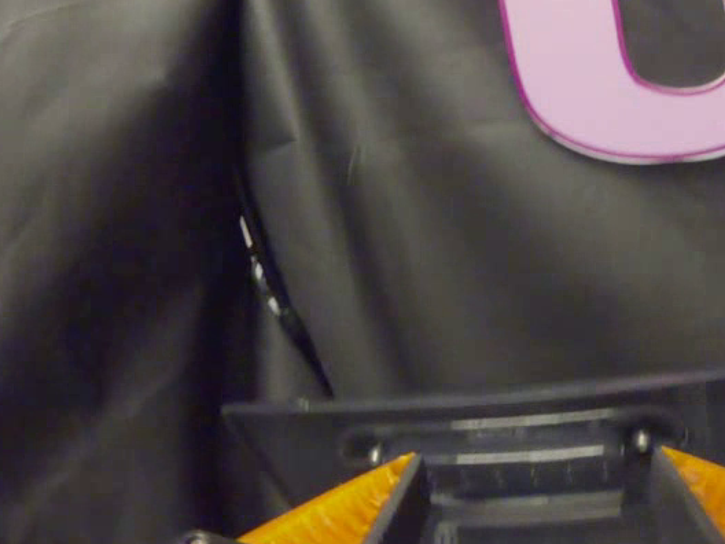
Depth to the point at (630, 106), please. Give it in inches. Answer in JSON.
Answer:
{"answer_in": 12.1}
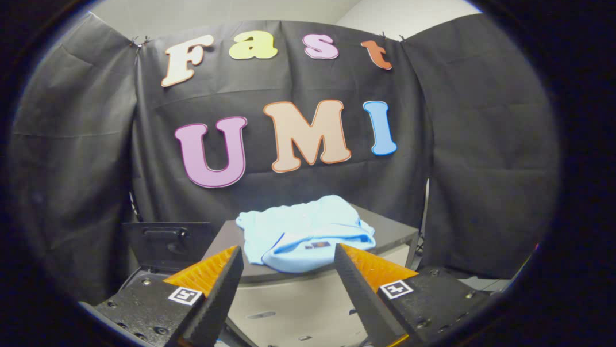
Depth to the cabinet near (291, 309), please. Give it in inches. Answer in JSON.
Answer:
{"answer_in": 9.0}
